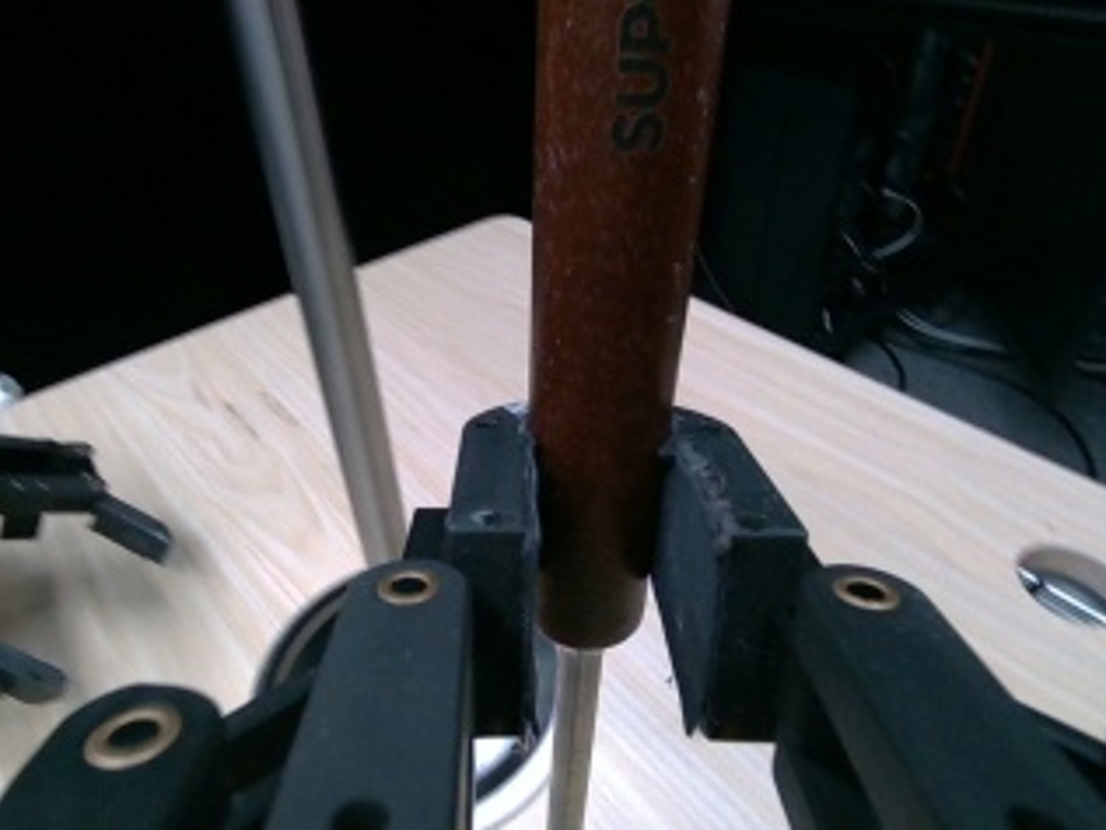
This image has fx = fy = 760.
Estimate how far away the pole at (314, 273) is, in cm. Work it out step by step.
Physical size ≈ 1.6 cm
Opposite edges: (293, 278), (351, 266)
Size in pixels = √((351 − 293)² + (278 − 266)²) = 59 px
Depth = focal length × physical size ÷ size in pixels = 760 × 1.6 ÷ 59 = 20.6 cm
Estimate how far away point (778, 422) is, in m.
0.46
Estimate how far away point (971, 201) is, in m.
1.69
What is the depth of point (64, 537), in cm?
43.0
